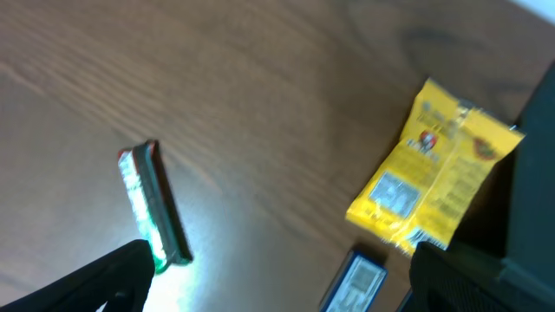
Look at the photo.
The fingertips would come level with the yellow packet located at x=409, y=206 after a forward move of 16.1 centimetres.
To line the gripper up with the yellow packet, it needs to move 13.1 centimetres right.
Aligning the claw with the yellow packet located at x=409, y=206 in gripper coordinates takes 13.1 centimetres right and 9.8 centimetres down.
